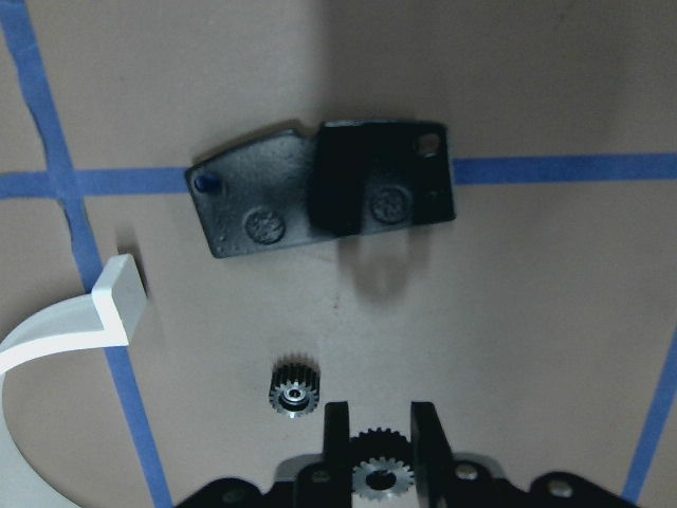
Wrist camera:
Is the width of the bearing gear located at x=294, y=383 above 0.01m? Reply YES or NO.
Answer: YES.
